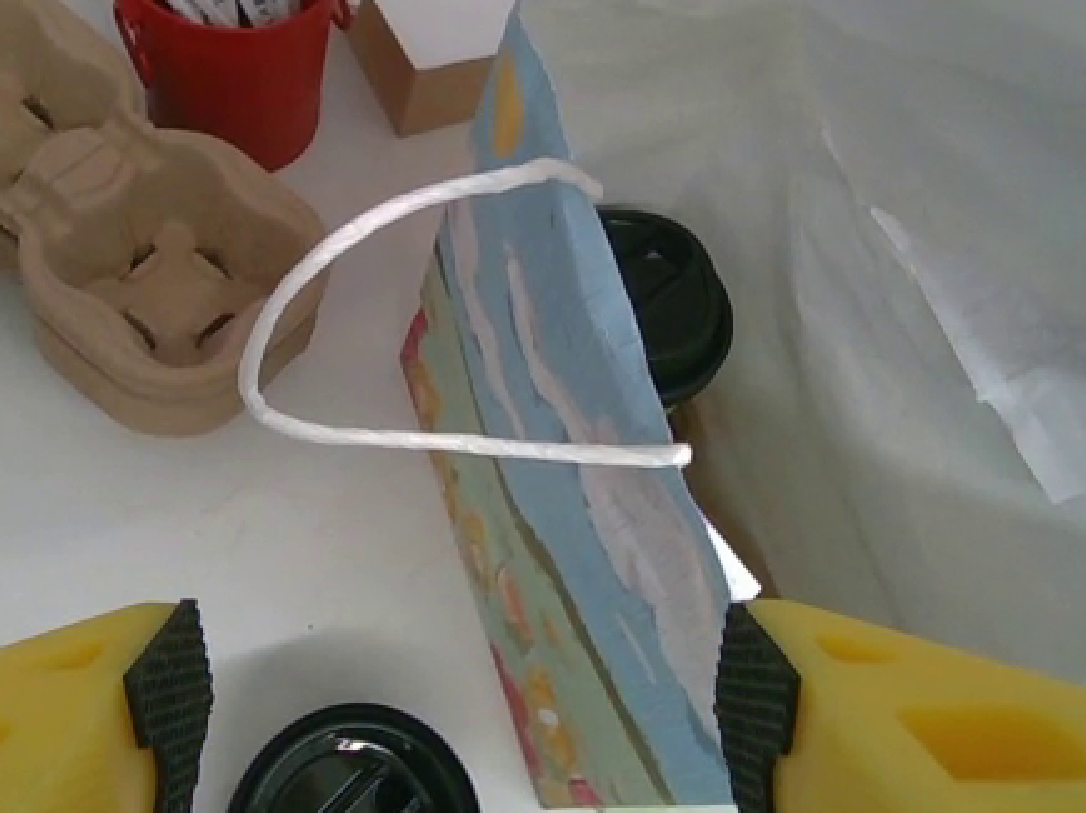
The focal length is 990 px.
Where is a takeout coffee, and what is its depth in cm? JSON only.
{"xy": [664, 298], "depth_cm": 37.8}
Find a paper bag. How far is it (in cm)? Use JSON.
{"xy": [556, 536], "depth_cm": 29.5}
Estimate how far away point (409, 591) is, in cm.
43.1
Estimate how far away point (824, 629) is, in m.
0.081
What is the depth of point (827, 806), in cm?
6.8
